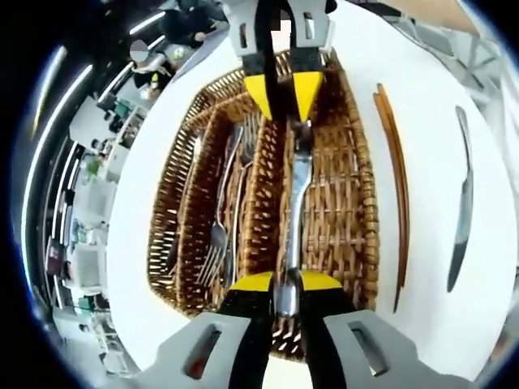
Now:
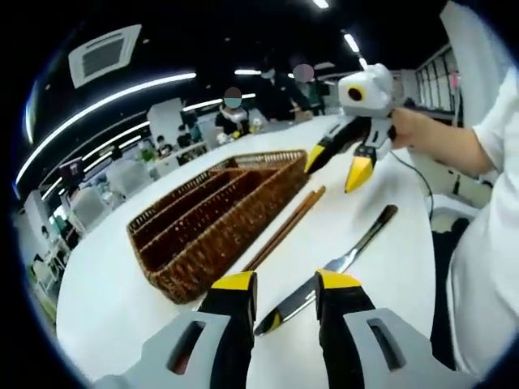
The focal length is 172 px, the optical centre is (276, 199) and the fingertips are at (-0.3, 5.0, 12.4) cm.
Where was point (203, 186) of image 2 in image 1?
[204, 152]
